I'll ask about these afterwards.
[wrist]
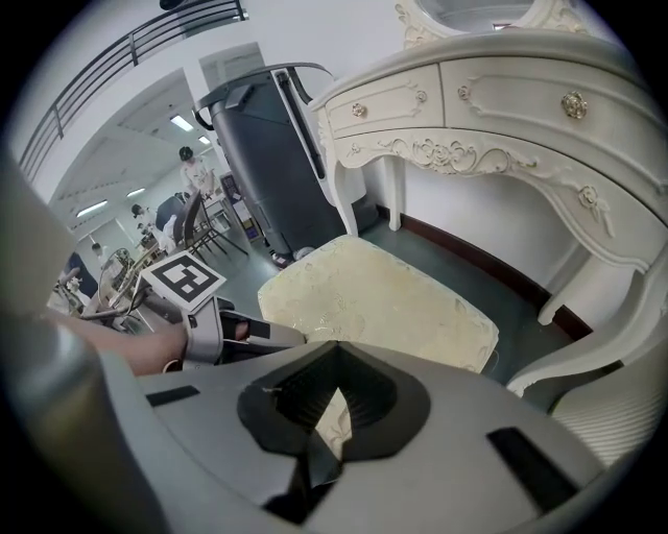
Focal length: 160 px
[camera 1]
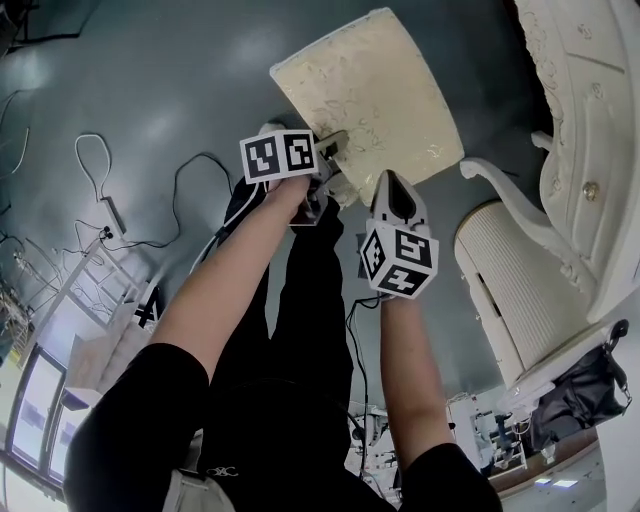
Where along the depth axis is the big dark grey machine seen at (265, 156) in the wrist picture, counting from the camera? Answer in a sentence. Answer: Along the camera's viewing axis, the big dark grey machine seen at (265, 156) in the wrist picture is 0.588 m out.
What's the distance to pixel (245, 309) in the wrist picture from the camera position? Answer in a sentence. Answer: Looking through the camera, pixel (245, 309) in the wrist picture is about 0.908 m away.
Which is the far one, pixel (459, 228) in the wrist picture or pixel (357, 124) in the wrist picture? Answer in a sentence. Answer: When pixel (459, 228) in the wrist picture and pixel (357, 124) in the wrist picture are compared by camera distance, the farther is pixel (459, 228) in the wrist picture.
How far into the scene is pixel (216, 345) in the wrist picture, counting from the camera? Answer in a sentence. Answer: The depth of pixel (216, 345) in the wrist picture is 0.114 m.
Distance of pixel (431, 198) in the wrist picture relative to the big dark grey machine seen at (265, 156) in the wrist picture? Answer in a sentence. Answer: The real-world distance between the big dark grey machine seen at (265, 156) in the wrist picture and pixel (431, 198) in the wrist picture is approximately 0.845 m.
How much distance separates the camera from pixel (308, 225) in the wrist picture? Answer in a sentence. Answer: The depth of pixel (308, 225) in the wrist picture is 0.842 m.
